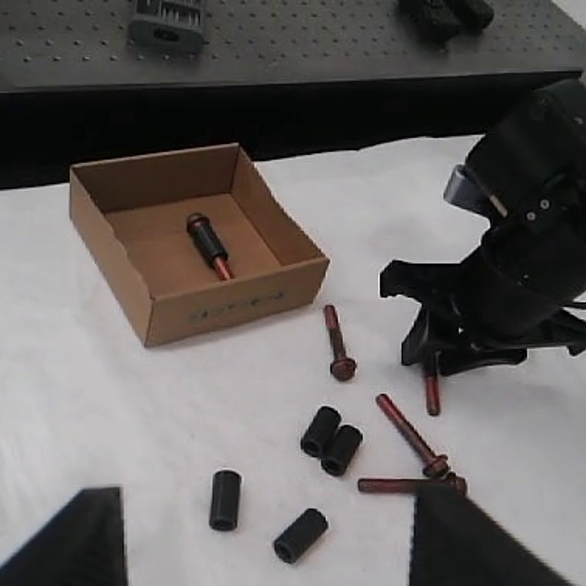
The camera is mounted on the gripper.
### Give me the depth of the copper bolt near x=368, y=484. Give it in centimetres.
about 52.2 cm

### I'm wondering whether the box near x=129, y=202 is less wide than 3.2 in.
nope

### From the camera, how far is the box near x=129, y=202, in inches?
about 25.5 in

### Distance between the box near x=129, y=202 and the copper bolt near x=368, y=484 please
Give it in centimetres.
about 31.0 cm

